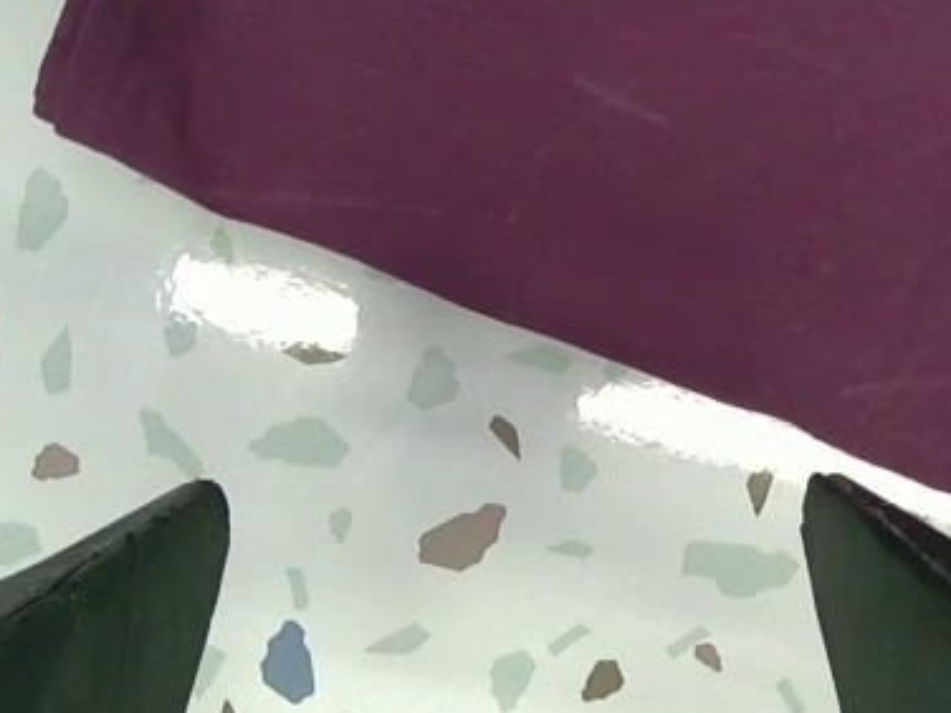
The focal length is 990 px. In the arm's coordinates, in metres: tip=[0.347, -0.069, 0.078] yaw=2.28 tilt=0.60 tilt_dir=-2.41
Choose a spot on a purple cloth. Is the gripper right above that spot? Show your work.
Purple cloth: pixel (883, 79)
Where the gripper would land: (532, 368)
Error right in the picture ≈ 0.070 m
Error up in the picture ≈ 0.061 m
Picture right, in the arm's axes = (cos(yaw), sin(yaw)) = (cos(2.28), sin(2.28)) = (-0.651, 0.759)
Picture up, in the arm's axes = (-sin(yaw), cos(yaw)) = (-0.759, -0.651)
Move = error right * picture right + error up * picture up = 0.070 * (-0.651, 0.759) + 0.061 * (-0.759, -0.651) = (-0.092, 0.013) m
Goal = tip + move = (0.347, -0.069) + (-0.092, 0.013) = (0.255, -0.056) m
Length of the move = sqrt((-0.092)^2 + 0.013^2) = 0.093 m
Lined up (within 0.02 m)? 0.093 >= 0.02, so no
